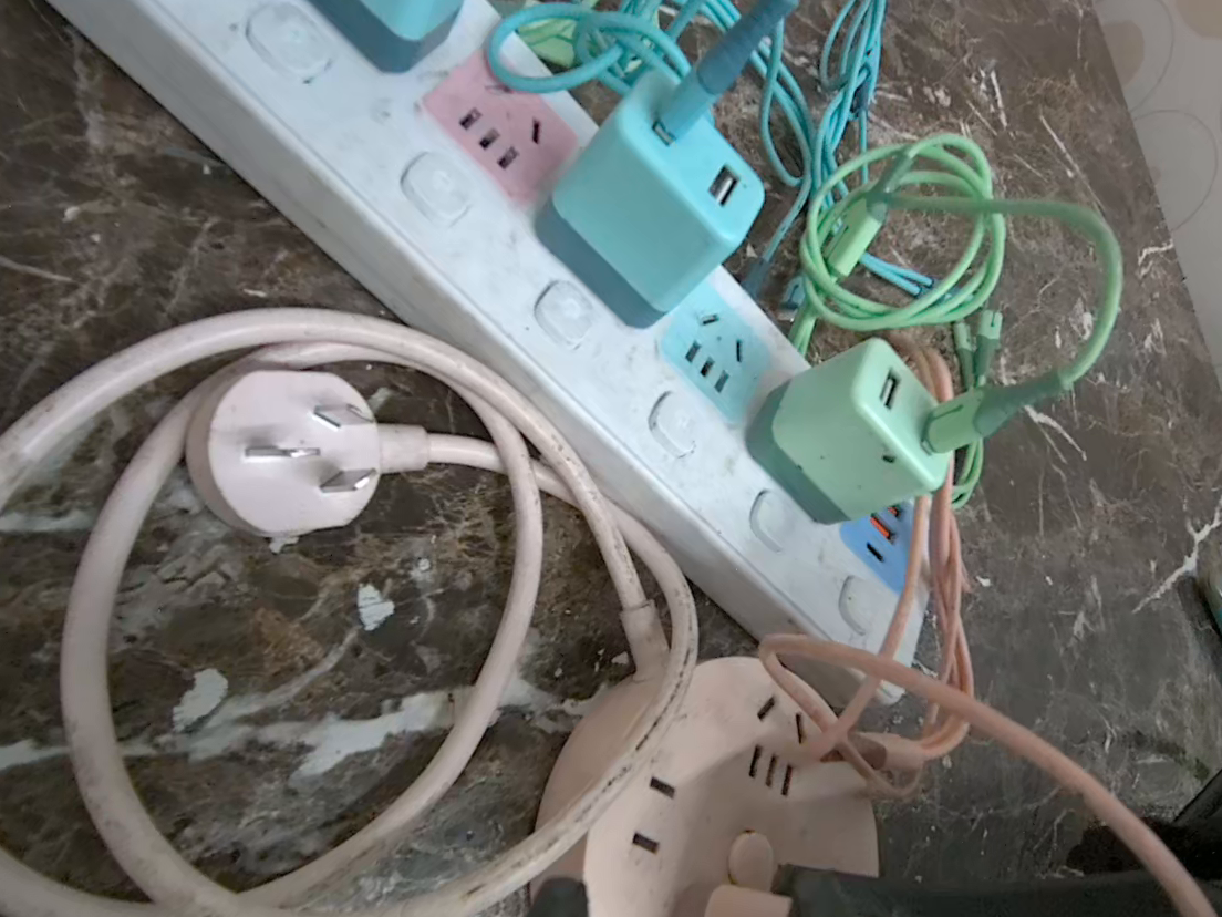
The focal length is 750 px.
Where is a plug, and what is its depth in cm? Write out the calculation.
Location: (652, 209)
Endpoints: (577, 274), (718, 132)
Size in pixels = √((718 − 577)² + (274 − 132)²) = 200 px
Physical size ≈ 4.9 cm
Depth = focal length × physical size ÷ size in pixels = 750 × 4.9 ÷ 200 = 18.4 cm
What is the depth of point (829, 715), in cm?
22.1
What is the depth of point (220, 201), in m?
0.183
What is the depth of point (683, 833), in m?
0.186
